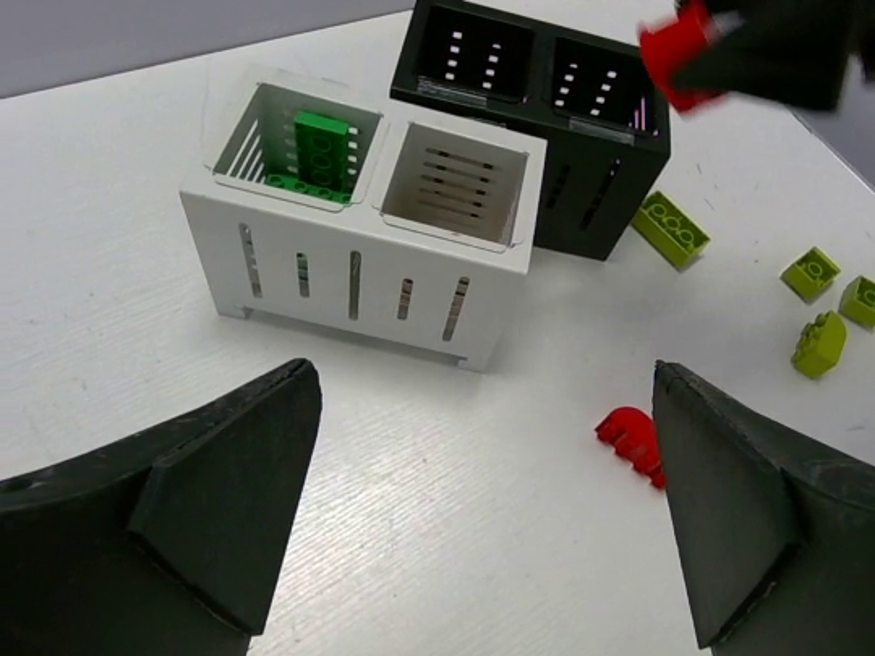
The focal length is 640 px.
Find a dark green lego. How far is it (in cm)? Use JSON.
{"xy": [812, 274], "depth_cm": 54.9}
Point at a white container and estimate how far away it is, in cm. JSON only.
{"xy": [418, 264], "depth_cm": 35.5}
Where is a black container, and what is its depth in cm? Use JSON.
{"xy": [571, 88], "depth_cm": 49.8}
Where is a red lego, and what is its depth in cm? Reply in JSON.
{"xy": [627, 428], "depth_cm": 42.4}
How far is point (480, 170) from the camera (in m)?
0.412
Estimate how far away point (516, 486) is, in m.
0.420
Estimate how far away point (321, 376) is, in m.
0.430
